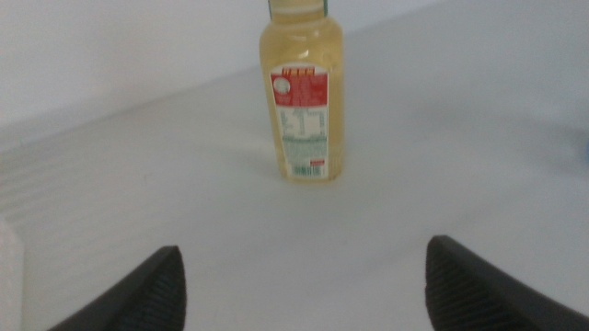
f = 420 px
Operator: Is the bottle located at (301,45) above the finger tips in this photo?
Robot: yes
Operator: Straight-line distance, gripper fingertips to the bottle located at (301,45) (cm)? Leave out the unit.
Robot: 20.5
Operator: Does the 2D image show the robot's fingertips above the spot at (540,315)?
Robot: yes
